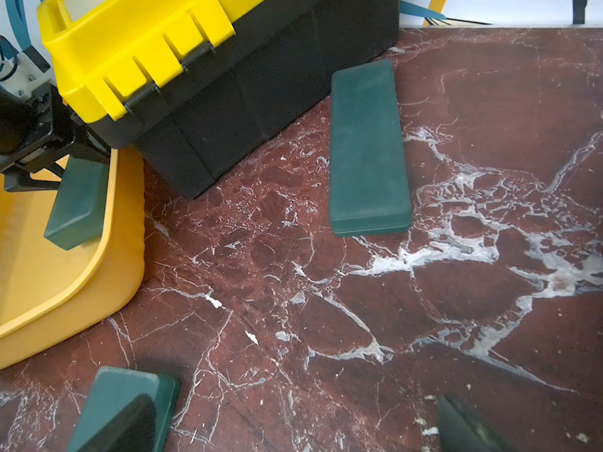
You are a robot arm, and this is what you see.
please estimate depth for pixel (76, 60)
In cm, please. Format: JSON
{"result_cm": 22.5}
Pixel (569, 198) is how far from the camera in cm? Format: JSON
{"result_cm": 24.2}
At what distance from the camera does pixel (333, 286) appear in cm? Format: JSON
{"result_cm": 25.8}
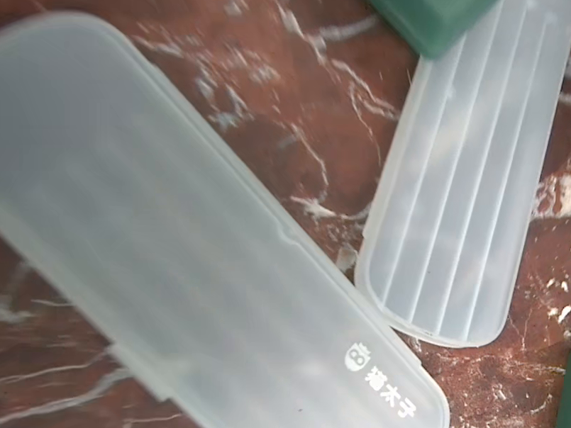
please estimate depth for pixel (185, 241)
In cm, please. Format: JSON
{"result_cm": 20.5}
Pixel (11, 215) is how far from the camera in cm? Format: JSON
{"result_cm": 19.5}
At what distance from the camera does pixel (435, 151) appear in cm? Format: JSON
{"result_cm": 23.4}
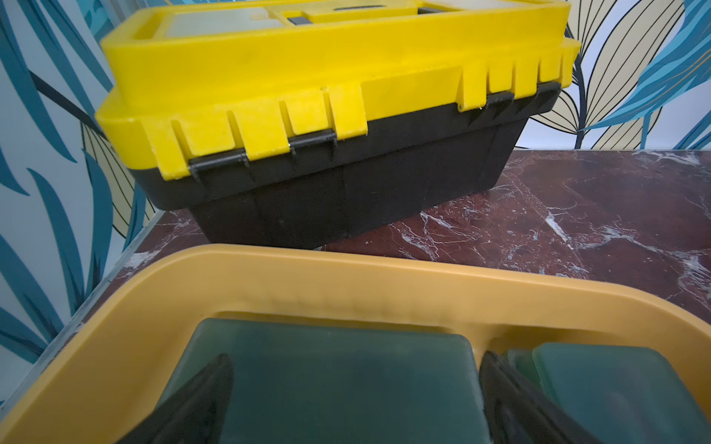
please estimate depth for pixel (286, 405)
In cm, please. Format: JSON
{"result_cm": 14.5}
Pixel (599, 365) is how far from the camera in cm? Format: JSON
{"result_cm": 13.8}
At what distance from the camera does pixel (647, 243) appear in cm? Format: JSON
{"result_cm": 26.8}
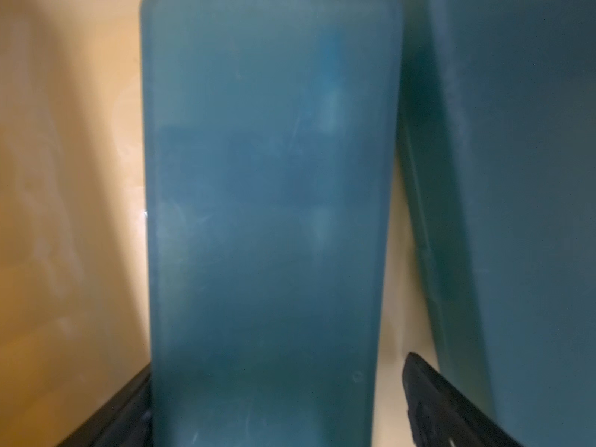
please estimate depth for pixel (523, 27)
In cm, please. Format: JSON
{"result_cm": 6.7}
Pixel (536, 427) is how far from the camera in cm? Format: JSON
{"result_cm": 8.4}
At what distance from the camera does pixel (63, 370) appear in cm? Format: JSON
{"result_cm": 8.6}
